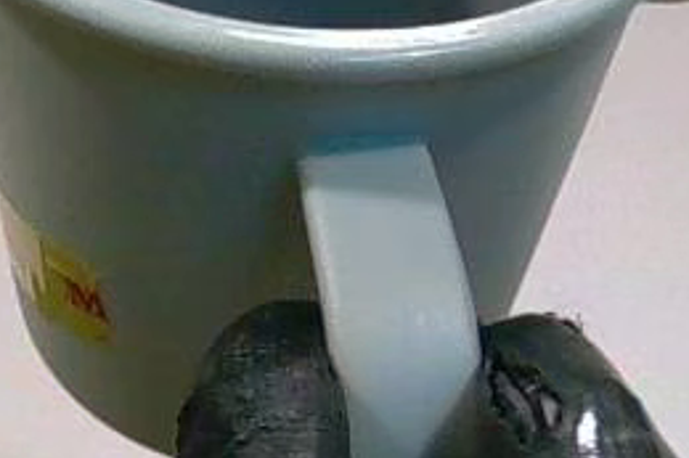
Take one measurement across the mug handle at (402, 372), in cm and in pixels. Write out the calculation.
Actual size ≈ 1.0 cm
Opposite edges: (343, 381), (477, 362)
Size in the image = √((477 - 343)² + (381 - 362)²) = 135 px
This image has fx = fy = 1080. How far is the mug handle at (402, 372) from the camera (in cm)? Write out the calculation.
Distance = focal length × actual size / size in the image = 1080 × 1.0 / 135 = 8.0 cm
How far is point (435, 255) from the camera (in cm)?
8.7
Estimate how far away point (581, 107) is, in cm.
11.1
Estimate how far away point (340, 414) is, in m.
0.077
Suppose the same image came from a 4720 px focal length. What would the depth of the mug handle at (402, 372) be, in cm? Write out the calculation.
Distance = focal length × actual size / size in the image = 4720 × 1.0 / 135 = 35.0 cm
